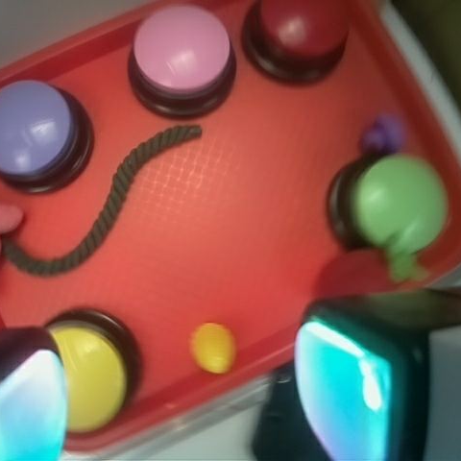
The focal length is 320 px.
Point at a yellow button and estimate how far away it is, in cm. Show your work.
Pixel: (96, 372)
Opposite edges: (84, 328), (101, 425)
Size in the image = √((101 - 84)² + (425 - 328)²) = 98 px
Physical size ≈ 7.1 cm
Distance = focal length · physical size / size in the image = 320 · 7.1 / 98 = 23.2 cm
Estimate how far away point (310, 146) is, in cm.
26.2
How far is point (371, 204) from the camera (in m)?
0.224
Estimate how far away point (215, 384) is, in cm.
23.6
